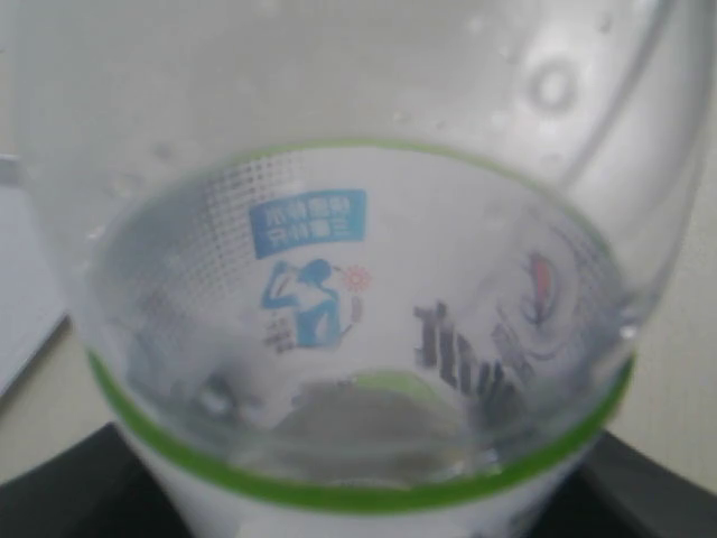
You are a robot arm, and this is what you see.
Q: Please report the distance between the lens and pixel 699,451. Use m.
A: 0.195 meters.
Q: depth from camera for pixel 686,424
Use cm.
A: 20.2 centimeters.
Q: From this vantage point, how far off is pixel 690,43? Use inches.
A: 14.3 inches.
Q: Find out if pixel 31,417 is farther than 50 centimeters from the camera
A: No.
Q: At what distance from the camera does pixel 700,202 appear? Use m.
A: 0.275 meters.
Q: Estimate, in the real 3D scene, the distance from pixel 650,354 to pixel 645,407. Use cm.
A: 2.4 centimeters.
